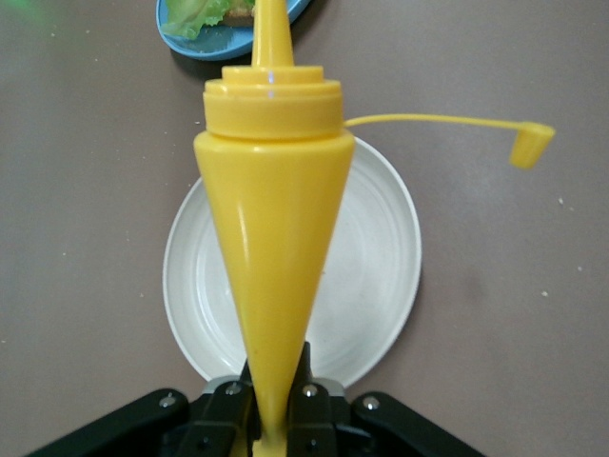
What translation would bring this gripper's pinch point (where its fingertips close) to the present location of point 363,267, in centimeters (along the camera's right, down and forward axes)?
(4.9, -3.4, 8.8)

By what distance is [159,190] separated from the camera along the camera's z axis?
0.355 metres

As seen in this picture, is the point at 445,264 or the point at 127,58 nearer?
the point at 445,264

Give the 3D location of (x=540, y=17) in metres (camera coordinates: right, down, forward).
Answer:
(0.167, -0.153, 0.262)

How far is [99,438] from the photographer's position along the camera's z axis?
95 mm

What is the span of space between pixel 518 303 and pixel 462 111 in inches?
5.41

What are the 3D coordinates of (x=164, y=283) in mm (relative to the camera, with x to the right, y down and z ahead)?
(-111, 41, 286)

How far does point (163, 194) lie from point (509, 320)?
30.4 cm

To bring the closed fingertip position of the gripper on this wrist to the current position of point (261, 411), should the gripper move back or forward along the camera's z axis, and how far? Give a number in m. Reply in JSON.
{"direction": "back", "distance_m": 0.045}

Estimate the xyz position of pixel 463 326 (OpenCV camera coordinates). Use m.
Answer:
(0.096, 0.059, 0.225)

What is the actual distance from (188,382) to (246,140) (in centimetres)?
25.6

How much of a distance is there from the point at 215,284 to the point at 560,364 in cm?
23.4

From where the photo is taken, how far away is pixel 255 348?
0.351 feet

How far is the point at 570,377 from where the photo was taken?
19.9cm

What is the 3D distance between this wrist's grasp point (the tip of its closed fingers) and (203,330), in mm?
133

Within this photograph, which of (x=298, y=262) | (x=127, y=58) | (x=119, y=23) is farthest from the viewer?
(x=119, y=23)

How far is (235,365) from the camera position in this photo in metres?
0.258

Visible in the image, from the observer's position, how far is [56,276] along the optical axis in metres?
0.376

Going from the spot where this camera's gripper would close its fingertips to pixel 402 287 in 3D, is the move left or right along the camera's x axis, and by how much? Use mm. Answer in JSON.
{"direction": "right", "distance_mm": 69}

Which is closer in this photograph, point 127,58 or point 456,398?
point 456,398

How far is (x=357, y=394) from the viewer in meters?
0.237

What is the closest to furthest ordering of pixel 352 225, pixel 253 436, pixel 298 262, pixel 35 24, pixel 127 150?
pixel 298 262, pixel 253 436, pixel 352 225, pixel 127 150, pixel 35 24

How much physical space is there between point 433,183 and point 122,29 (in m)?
0.437

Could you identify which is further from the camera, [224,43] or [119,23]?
[119,23]

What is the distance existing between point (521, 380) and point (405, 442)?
0.498ft

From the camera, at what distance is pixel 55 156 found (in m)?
0.435

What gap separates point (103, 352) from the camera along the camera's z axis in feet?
1.066
